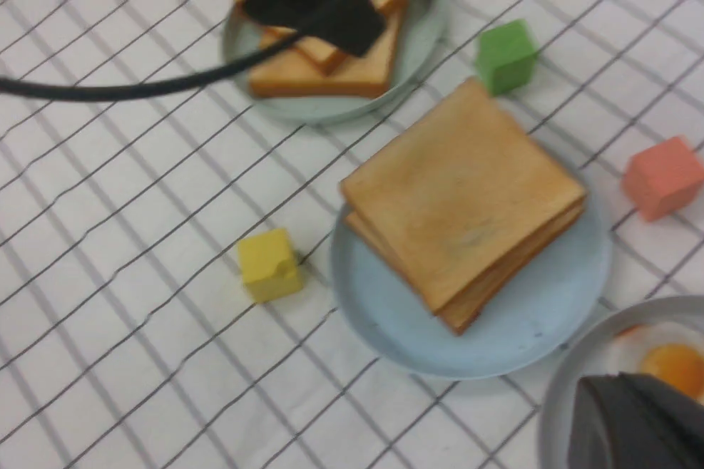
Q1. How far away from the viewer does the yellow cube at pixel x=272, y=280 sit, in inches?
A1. 17.3 inches.

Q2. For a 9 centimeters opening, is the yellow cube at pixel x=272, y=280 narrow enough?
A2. Yep.

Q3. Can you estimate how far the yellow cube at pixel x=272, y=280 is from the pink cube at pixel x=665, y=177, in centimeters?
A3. 26.7 centimeters.

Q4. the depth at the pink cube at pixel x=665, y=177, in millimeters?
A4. 420 millimeters.

